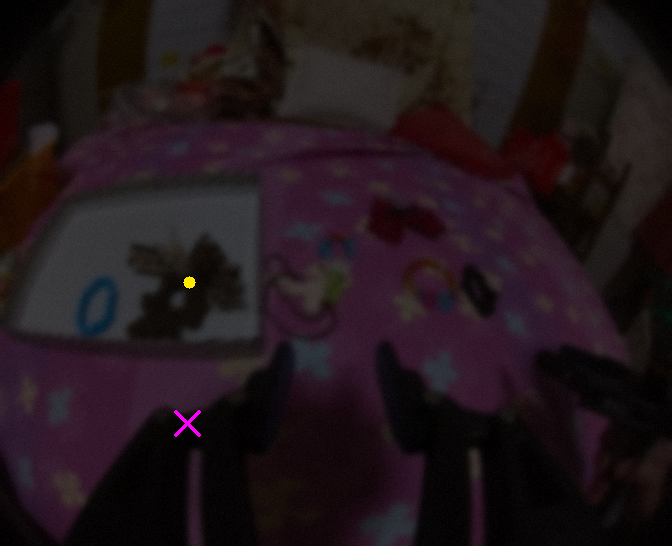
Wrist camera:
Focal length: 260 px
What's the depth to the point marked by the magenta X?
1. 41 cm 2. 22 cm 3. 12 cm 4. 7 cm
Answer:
4. 7 cm
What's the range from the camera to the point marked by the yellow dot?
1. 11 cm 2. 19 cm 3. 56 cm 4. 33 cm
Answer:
2. 19 cm
